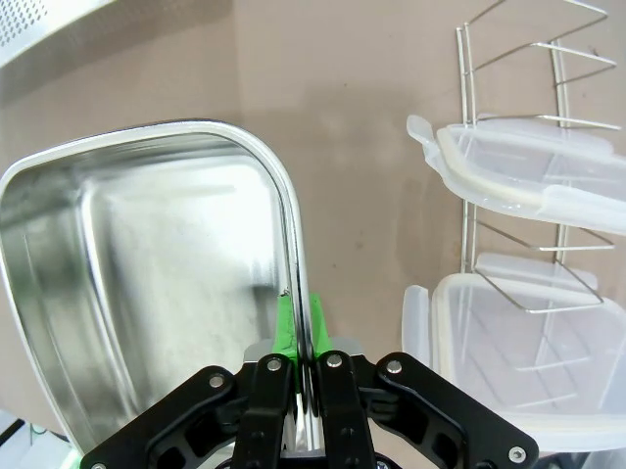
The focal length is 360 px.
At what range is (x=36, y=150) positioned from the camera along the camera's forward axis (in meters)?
0.290

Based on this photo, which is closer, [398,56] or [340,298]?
[398,56]

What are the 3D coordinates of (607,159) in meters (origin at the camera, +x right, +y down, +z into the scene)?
(0.268, -0.070, 0.238)

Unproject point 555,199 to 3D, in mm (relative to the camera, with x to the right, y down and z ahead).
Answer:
(87, -13, 107)

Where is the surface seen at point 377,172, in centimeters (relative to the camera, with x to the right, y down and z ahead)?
(4.9, -4.7, 26.6)

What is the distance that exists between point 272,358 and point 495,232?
231 millimetres

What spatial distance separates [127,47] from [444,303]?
1.104ft

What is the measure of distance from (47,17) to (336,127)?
1.155ft

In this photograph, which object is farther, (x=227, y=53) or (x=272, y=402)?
(x=227, y=53)

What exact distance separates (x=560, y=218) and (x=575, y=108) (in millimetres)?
214

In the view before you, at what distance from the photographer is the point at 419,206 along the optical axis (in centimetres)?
26.8

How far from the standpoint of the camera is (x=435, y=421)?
8.1cm

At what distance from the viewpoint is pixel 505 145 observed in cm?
24.5

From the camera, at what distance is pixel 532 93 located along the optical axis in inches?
9.40

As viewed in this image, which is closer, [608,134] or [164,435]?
[164,435]

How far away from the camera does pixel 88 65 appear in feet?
0.875

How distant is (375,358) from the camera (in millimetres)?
297

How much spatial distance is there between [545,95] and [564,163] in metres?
0.059

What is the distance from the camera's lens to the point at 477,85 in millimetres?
244

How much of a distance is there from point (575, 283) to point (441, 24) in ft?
0.825

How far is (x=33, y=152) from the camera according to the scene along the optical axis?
11.48 inches
